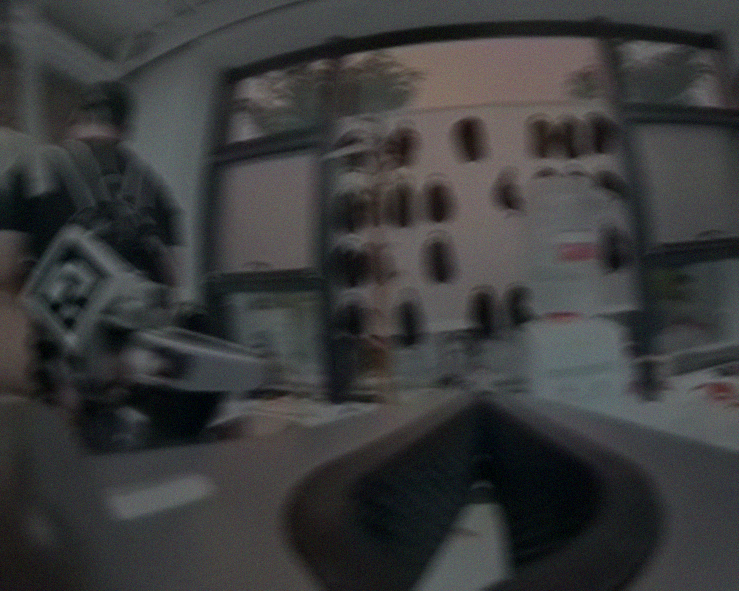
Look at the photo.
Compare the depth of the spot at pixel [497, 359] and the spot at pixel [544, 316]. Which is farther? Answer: spot at pixel [497, 359]
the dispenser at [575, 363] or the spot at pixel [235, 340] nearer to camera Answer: dispenser at [575, 363]
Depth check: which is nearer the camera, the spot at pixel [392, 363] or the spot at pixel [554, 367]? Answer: spot at pixel [554, 367]
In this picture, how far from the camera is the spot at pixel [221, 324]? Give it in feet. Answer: 7.3
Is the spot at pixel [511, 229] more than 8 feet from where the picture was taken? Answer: no
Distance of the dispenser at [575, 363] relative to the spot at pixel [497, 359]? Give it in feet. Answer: 2.5
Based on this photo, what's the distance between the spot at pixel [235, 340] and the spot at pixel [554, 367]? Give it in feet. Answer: 6.5
